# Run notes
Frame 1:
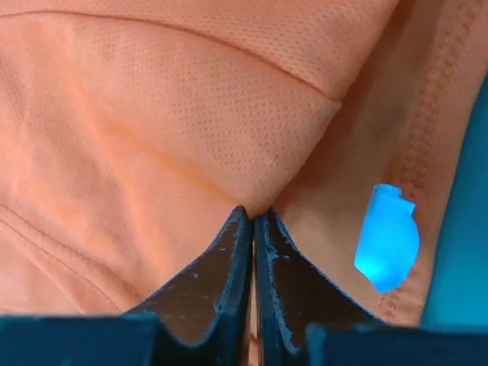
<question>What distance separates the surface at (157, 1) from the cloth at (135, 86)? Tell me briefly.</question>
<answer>approx 0.024 meters</answer>
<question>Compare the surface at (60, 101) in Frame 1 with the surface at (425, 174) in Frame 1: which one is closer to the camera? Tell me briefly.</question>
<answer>the surface at (425, 174) in Frame 1</answer>
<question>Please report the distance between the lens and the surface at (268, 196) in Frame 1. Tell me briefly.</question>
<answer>Close to 0.143 meters.</answer>
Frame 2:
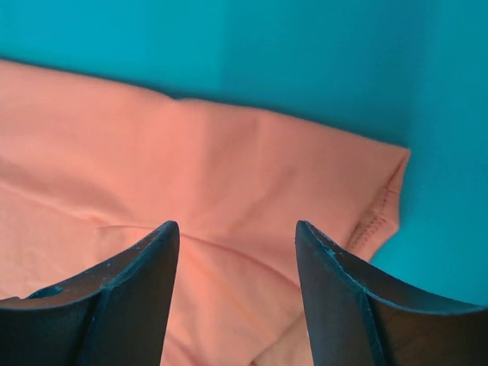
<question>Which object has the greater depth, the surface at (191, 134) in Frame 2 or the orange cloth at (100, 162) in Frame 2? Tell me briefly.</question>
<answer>The more distant is the orange cloth at (100, 162) in Frame 2.</answer>
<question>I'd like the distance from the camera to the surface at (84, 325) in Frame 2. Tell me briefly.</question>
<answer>About 0.061 meters.</answer>
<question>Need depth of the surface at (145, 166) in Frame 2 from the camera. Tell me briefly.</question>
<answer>I'd say 0.235 meters.</answer>
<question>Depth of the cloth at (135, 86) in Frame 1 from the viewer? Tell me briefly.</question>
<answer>Close to 0.148 meters.</answer>
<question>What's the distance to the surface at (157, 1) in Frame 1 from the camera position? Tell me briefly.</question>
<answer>Close to 0.140 meters.</answer>
